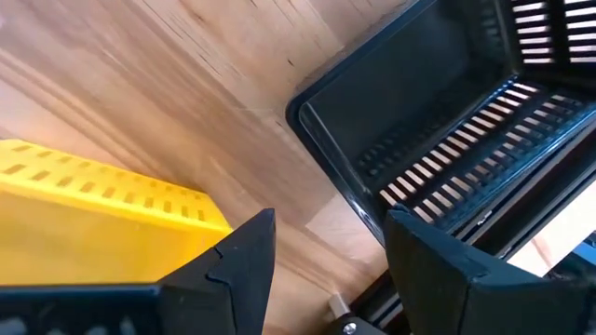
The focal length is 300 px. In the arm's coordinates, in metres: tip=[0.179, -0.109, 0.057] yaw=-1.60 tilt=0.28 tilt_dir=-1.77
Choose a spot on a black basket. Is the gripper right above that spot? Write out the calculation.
Black basket: at (443, 116)
Where the gripper would land: (288, 152)
Offset right in the image ≈ 0.104 m
Offset up in the image ≈ 0.014 m
Image right, in the arm's axes = (cos(yaw), sin(yaw)) = (cos(-1.60), sin(-1.60)) = (-0.029, -1.000)
Image up, in the arm's axes = (-sin(yaw), cos(yaw)) = (1.000, -0.029)
Move = offset right × image right + offset up × image up = 0.104 × (-0.029, -1.000) + 0.014 × (1.000, -0.029) = (0.011, -0.104) m
Goal = tip + move = (0.179, -0.109) + (0.011, -0.104) = (0.190, -0.213) m
Distance to move = √(0.011² + (-0.104)²) = 0.105 m
Lined up (within 0.02 m)? 0.105 ≥ 0.02, so no
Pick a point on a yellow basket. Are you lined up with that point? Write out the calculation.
Yellow basket: at (102, 224)
Where the gripper would land: (288, 152)
Offset right in the image ≈ -0.100 m
Offset up in the image ≈ -0.028 m
Image right, in the arm's axes = (cos(yaw), sin(yaw)) = (cos(-1.60), sin(-1.60)) = (-0.029, -1.000)
Image up, in the arm's axes = (-sin(yaw), cos(yaw)) = (1.000, -0.029)
Move = offset right × image right + offset up × image up = -0.100 × (-0.029, -1.000) + (-0.028) × (1.000, -0.029) = (-0.025, 0.101) m
Goal = tip + move = (0.179, -0.109) + (-0.025, 0.101) = (0.154, -0.008) m
Distance to move = √((-0.025)² + 0.101²) = 0.104 m
Lined up (within 0.02 m)? 0.104 ≥ 0.02, so no
